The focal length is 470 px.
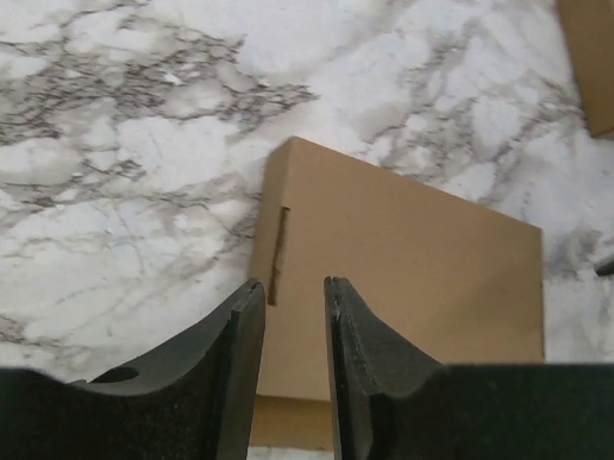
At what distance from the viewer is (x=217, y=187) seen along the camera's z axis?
0.833 ft

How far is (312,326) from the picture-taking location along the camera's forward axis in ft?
0.744

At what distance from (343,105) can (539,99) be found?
8.80 inches

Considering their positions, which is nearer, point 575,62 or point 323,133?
point 323,133

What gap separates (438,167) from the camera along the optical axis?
1.112ft

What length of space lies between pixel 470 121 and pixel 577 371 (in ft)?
1.197

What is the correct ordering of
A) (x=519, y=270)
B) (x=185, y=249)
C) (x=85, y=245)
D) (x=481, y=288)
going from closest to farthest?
(x=85, y=245), (x=185, y=249), (x=481, y=288), (x=519, y=270)

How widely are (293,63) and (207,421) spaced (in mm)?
261

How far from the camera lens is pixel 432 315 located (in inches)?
10.37

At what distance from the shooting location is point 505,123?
38.8 centimetres

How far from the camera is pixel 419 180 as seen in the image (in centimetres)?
32.7

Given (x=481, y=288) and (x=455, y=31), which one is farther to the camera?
(x=455, y=31)

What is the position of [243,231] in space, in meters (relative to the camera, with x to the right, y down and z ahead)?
(-0.035, 0.001, 0.256)

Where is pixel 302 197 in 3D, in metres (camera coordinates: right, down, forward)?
(-0.002, -0.016, 0.240)

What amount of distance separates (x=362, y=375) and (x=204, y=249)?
18.2cm

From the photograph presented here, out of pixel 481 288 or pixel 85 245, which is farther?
pixel 481 288

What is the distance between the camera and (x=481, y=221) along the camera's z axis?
0.299 meters

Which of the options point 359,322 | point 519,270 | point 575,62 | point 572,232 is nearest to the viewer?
point 359,322

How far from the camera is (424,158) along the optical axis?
33.3cm

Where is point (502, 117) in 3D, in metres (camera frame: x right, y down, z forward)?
(0.165, -0.095, 0.388)

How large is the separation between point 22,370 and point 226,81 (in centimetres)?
25.7

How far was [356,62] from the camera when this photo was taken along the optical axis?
0.323 metres

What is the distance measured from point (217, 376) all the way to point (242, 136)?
0.204m
